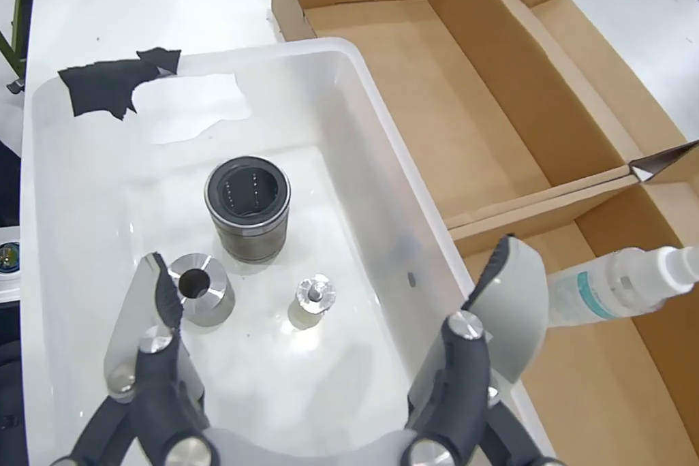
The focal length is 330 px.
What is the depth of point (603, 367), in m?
0.249
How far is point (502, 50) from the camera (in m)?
0.323
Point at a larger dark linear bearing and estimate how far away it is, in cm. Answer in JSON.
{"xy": [246, 192], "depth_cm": 20.9}
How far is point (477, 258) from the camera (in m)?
0.271
